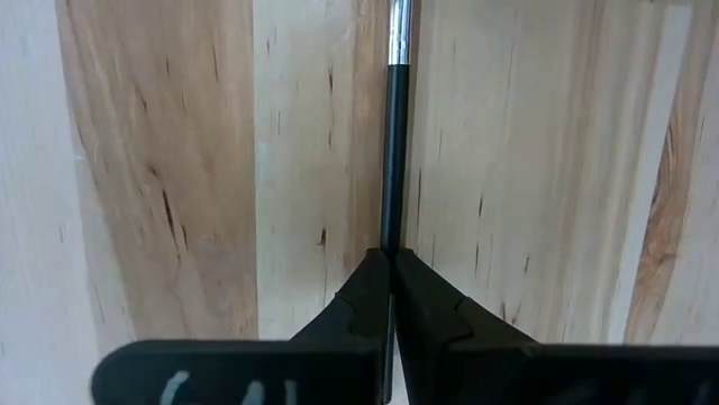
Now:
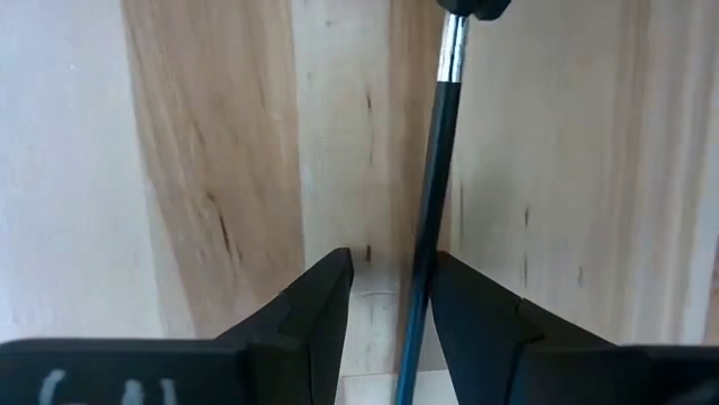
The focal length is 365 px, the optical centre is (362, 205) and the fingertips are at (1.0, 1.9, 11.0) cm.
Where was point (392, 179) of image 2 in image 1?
[351, 161]
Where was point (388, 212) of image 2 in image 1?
[346, 194]
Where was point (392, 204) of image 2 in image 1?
[351, 186]
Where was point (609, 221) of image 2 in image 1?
[557, 210]
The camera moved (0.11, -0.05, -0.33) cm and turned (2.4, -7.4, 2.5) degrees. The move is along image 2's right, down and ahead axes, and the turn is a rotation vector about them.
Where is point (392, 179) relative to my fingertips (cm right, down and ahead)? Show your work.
In image 1: (351, 161)
Lens distortion: small
Without the rotation = (351, 161) rotated by (-2.4, 7.4, -2.5) degrees = (397, 176)
Shift in x = 397 - 392 = 5 px, too small to triangulate
Depth by eye ~ 10.4 cm
Right of the camera = (x - centre x) * depth / focal length = (392 - 362) * 10.4 / 365 = 0.9 cm
Down from the camera = (y - centre y) * depth / focal length = (179 - 205) * 10.4 / 365 = -0.7 cm
Offset = (right, down, depth) - fingertips = (0.9, -0.7, 10.4) - (1.0, 1.9, 11.0) = (-0.1, -2.6, -0.6) cm
Would closing now pinch that exact spot? no
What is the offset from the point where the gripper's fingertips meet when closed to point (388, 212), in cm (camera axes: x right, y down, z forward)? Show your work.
In image 1: (346, 194)
Lens distortion: small
Without the rotation = (346, 194) rotated by (-2.4, 7.4, -2.5) degrees = (393, 209)
Shift in x = 393 - 388 = 5 px, too small to triangulate
Depth by eye ~ 10.6 cm
Right of the camera = (x - centre x) * depth / focal length = (388 - 362) * 10.6 / 365 = 0.8 cm
Down from the camera = (y - centre y) * depth / focal length = (212 - 205) * 10.6 / 365 = 0.2 cm
Offset = (right, down, depth) - fingertips = (0.8, 0.2, 10.6) - (1.0, 1.9, 11.0) = (-0.2, -1.7, -0.4) cm
Would closing now pinch that exact spot? maybe
